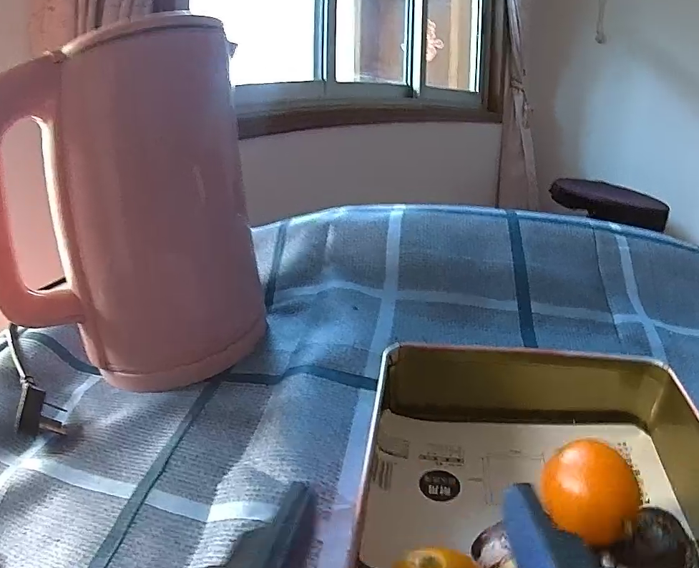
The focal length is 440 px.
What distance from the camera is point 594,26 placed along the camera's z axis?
194.4 cm

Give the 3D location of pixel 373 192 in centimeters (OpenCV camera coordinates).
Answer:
(8.0, -33.8, 160.0)

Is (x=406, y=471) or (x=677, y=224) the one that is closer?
(x=406, y=471)

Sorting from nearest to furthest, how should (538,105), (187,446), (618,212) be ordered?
(187,446), (618,212), (538,105)

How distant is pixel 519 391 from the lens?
0.21 m

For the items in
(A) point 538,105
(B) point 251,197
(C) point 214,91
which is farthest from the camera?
(A) point 538,105

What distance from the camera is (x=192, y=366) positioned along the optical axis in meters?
0.27

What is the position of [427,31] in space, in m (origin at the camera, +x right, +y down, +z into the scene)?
(0.309, -1.200, 1.795)

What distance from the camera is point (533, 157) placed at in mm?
2290

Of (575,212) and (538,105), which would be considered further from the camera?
(538,105)

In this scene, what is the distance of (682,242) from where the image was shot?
1.144 ft

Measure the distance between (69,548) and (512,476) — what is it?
0.22m

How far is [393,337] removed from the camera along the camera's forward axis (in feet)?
0.97

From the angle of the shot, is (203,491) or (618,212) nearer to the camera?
(203,491)

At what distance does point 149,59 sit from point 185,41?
24 mm

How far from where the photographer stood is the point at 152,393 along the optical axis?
0.26 meters

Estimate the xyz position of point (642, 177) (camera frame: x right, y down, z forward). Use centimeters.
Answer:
(162.1, -70.8, 207.3)

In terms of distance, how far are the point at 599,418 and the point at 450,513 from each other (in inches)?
4.31

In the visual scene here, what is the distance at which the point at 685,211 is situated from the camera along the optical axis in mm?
1949

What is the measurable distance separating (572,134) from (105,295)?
265.2 centimetres

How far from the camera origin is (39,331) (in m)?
0.29

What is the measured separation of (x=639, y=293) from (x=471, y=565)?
1.018 ft

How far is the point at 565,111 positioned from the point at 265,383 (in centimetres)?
262.4
